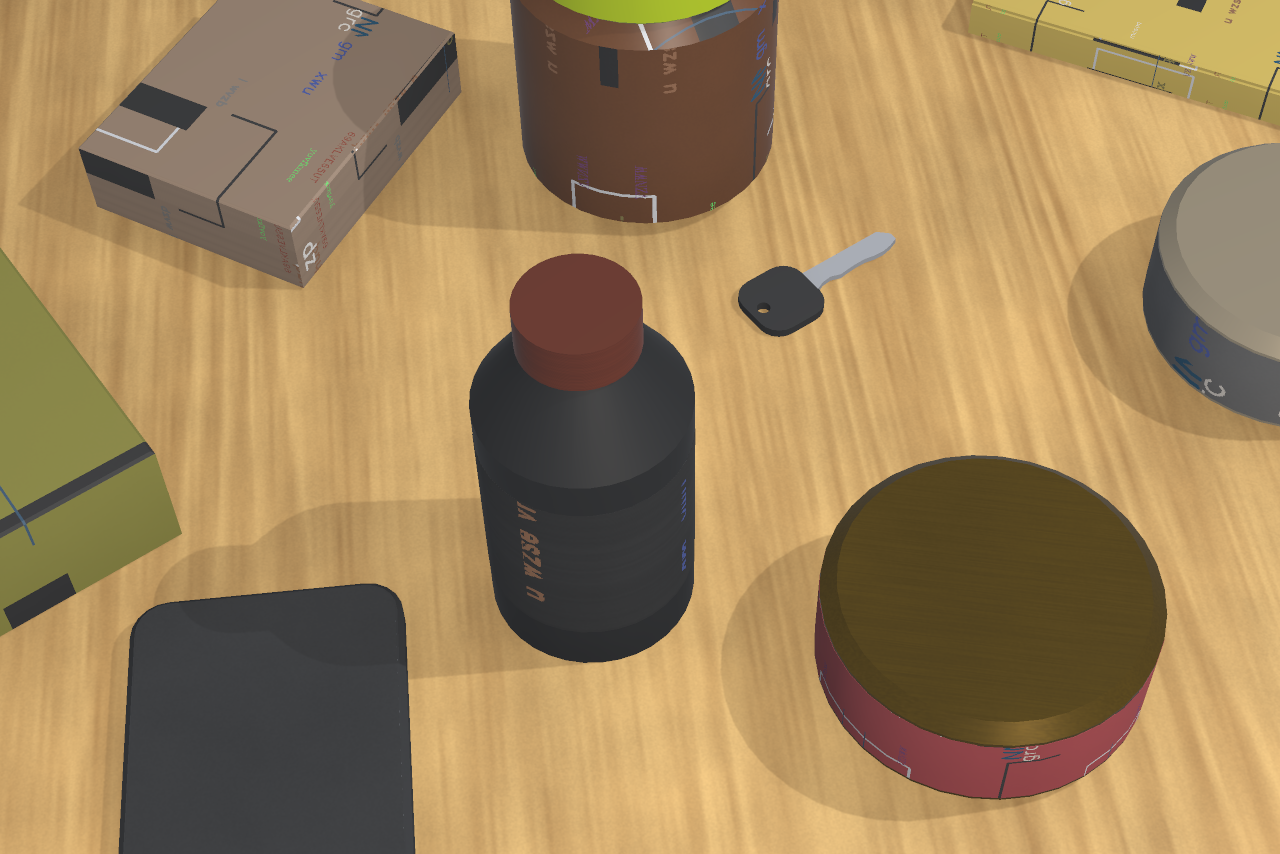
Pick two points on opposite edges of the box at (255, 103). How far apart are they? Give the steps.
True span ~ 8.0 cm
Endpoints: (179, 42), (374, 199)
Span in the image = sqrt((374 - 179)**2 + (199 - 42)**2) = 250 px
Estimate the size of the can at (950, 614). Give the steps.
True span ~ 8.3 cm
Endpoints: (820, 571), (1150, 681)
Span in the image = sqrt((1150 - 820)**2 + (681 - 571)**2) = 348 px
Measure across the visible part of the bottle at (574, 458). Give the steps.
True span ~ 5.2 cm
Endpoints: (475, 458), (694, 458)
Span in the image = 694 - 475 = 219 px
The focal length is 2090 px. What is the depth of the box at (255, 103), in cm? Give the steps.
Distance from the camera = focal length * true span / span in the image = 2090 * 8.0 / 250 = 66.9 cm
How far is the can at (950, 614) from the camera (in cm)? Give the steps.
Distance from the camera = focal length * true span / span in the image = 2090 * 8.3 / 348 = 49.8 cm
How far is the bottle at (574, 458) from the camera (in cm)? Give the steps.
Distance from the camera = focal length * true span / span in the image = 2090 * 5.2 / 219 = 49.6 cm
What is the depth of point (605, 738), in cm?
52.6
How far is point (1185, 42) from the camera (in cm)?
66.0
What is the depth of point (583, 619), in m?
0.523
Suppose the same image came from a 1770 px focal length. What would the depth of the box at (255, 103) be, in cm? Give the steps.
Distance from the camera = focal length * true span / span in the image = 1770 * 8.0 / 250 = 56.6 cm
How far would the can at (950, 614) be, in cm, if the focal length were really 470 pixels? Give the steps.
Distance from the camera = focal length * true span / span in the image = 470 * 8.3 / 348 = 11.2 cm
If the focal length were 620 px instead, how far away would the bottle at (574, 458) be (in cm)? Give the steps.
Distance from the camera = focal length * true span / span in the image = 620 * 5.2 / 219 = 14.7 cm
